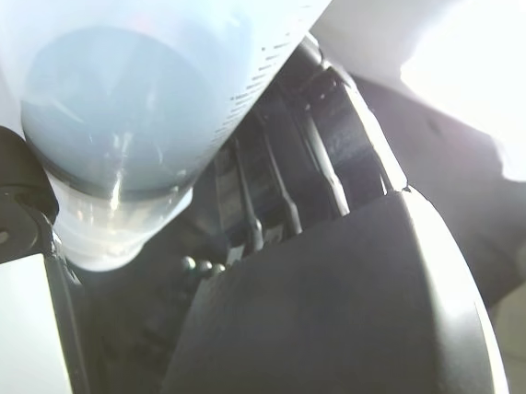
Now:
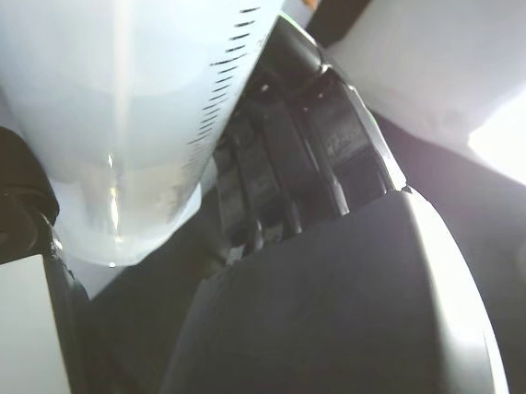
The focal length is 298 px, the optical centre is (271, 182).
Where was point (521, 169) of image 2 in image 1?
[455, 105]
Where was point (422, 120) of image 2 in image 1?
[355, 56]
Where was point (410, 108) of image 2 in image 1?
[342, 43]
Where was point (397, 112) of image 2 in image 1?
[330, 49]
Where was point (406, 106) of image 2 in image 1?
[338, 41]
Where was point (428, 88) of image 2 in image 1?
[357, 19]
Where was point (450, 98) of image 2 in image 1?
[378, 30]
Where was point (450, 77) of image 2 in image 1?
[375, 5]
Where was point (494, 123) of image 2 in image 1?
[423, 56]
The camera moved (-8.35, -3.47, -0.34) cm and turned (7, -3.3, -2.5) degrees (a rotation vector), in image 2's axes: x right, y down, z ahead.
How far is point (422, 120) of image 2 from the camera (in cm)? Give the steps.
Same point in image 1: (355, 56)
Lens distortion: small
With the camera's turn undone = (355, 56) rotated by (-7, 3.3, 2.5) degrees = (374, 99)
Shift in x = 374 - 422 = -48 px
Pixels from centre = 374 - 271 = 103 px
Depth = (focal length * move right - pixels from centre * move ahead) / shift = (298 * (-8.35) - 103 * (-0.34)) / (-48) = (-2488.3 - (-35.02)) / (-48) = -2453.28 / (-48) = 51.1 cm
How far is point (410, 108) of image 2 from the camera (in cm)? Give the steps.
Same point in image 1: (342, 43)
Lens distortion: small
With the camera's turn undone = (342, 43) rotated by (-7, 3.3, 2.5) degrees = (362, 87)
Shift in x = 362 - 410 = -48 px
Pixels from centre = 362 - 271 = 91 px
Depth = (focal length * move right - pixels from centre * move ahead) / shift = (298 * (-8.35) - 91 * (-0.34)) / (-48) = (-2488.3 - (-30.94)) / (-48) = -2457.36 / (-48) = 51.2 cm
